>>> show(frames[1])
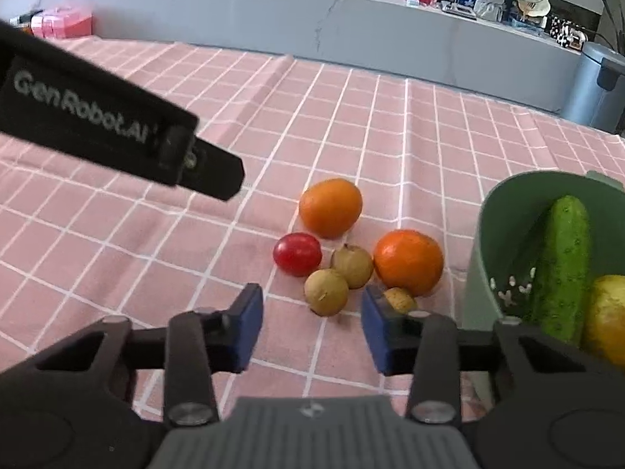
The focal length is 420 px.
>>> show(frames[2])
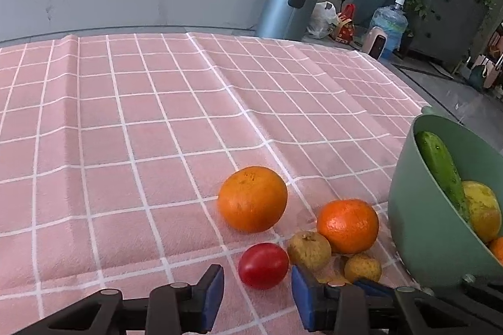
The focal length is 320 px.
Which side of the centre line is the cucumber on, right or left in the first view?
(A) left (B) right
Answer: B
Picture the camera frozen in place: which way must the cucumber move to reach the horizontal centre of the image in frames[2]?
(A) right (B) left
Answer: B
